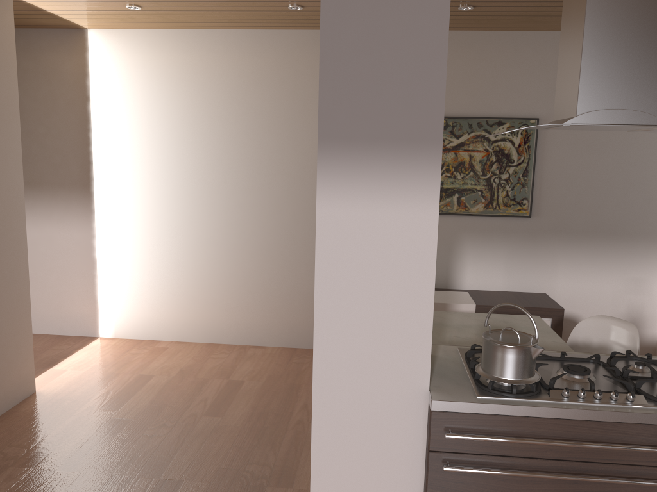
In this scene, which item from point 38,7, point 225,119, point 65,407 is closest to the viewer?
point 65,407

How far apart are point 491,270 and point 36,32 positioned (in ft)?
14.3

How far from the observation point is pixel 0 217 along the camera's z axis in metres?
3.56

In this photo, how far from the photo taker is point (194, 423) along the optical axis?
359 cm

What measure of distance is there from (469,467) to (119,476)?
6.50ft

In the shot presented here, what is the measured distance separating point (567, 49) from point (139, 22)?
3637 millimetres

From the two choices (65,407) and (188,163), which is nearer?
(65,407)

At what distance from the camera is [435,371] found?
211 cm

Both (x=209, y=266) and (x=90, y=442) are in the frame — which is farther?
(x=209, y=266)

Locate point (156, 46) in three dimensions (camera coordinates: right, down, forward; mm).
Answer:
(-1434, -1670, 4753)

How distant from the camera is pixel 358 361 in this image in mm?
1943

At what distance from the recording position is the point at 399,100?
180 cm

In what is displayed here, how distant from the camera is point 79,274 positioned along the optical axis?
5.13 m

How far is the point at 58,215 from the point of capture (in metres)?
5.06

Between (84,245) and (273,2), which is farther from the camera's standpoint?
(84,245)

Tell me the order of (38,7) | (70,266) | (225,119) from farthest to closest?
1. (70,266)
2. (225,119)
3. (38,7)

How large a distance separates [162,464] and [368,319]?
1847mm

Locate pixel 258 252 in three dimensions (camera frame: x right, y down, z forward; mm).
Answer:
(-611, 53, 4946)

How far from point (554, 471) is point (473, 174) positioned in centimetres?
313

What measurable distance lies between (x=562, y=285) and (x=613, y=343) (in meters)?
1.73

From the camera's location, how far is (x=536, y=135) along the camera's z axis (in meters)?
4.57

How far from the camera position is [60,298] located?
204 inches

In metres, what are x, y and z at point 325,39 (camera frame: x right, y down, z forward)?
(-0.01, -0.65, 1.79)
